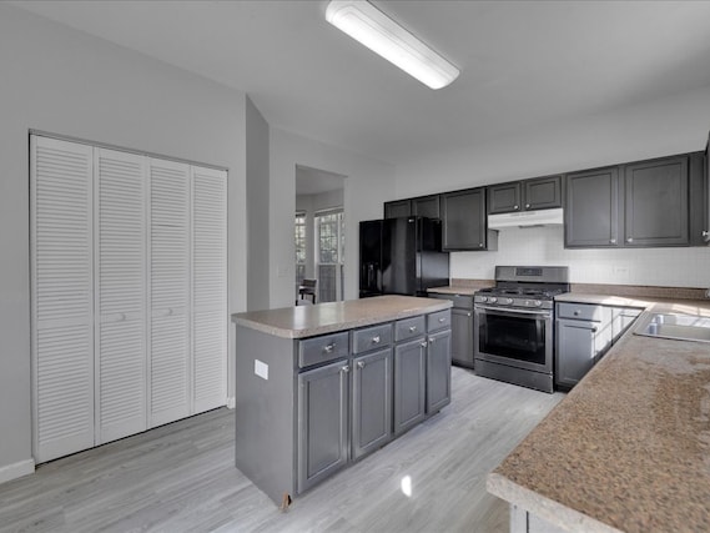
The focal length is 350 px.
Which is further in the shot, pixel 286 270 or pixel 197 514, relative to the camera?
pixel 286 270

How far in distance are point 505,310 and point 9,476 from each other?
4.07 m

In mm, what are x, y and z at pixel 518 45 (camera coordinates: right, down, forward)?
(1171, -1581, 2464)

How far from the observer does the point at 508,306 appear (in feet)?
12.0

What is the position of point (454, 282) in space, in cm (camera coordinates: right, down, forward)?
(140, 23, 484)

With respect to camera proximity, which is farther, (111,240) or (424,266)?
(424,266)

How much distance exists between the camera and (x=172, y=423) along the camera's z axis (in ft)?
9.21

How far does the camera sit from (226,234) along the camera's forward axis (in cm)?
312

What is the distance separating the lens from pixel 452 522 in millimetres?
1750

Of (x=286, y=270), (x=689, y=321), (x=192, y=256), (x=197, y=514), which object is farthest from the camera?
(x=286, y=270)

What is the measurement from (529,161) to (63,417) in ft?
16.4

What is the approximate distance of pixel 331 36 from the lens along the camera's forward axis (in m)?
2.40

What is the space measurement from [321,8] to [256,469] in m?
2.80

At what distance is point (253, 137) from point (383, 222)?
1.98 m

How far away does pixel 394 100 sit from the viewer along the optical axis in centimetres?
334

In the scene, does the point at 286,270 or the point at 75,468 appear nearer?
the point at 75,468

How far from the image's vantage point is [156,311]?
273 cm

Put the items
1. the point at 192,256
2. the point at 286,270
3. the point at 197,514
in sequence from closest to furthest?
the point at 197,514 → the point at 192,256 → the point at 286,270

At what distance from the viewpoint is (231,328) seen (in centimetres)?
317

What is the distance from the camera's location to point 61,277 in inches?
91.5

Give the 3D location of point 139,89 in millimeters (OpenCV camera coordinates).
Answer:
(-1621, -1331, 2613)

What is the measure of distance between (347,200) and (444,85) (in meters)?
2.36

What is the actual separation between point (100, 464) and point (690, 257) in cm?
500
